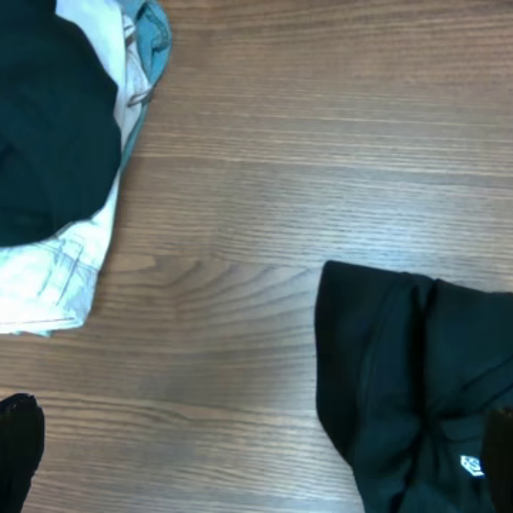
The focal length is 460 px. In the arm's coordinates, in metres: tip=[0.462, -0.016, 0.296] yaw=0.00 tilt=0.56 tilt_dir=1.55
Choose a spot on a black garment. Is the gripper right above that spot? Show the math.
Black garment: at (439, 351)
Going straight down, the gripper lands at: (260, 332)
Offset right in the image ≈ 0.133 m
Offset up in the image ≈ -0.010 m
Image right, in the arm's axes = (cos(yaw), sin(yaw)) = (cos(0.00), sin(0.00)) = (1.000, 0.000)
Image up, in the arm's axes = (-sin(yaw), cos(yaw)) = (0.000, 1.000)
Move = offset right × image right + offset up × image up = 0.133 × (1.000, 0.000) + (-0.010) × (0.000, 1.000) = (0.133, -0.010) m
New position = tip + move = (0.462, -0.016) + (0.133, -0.010) = (0.595, -0.026) m
Distance to move = √(0.133² + (-0.010)²) = 0.133 m
Lined up (within 0.02 m)? 0.133 ≥ 0.02, so no
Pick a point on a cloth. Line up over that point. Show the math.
Cloth: at (27, 292)
Going straight down, the gripper lands at: (260, 332)
Offset right in the image ≈ -0.156 m
Offset up in the image ≈ 0.031 m
Image right, in the arm's axes = (cos(yaw), sin(yaw)) = (cos(0.00), sin(0.00)) = (1.000, 0.000)
Image up, in the arm's axes = (-sin(yaw), cos(yaw)) = (0.000, 1.000)
Move = offset right × image right + offset up × image up = -0.156 × (1.000, 0.000) + 0.031 × (0.000, 1.000) = (-0.156, 0.031) m
New position = tip + move = (0.462, -0.016) + (-0.156, 0.031) = (0.306, 0.015) m
Distance to move = √((-0.156)² + 0.031²) = 0.159 m
Already lined up (within 0.02 m)? 0.159 ≥ 0.02, so no
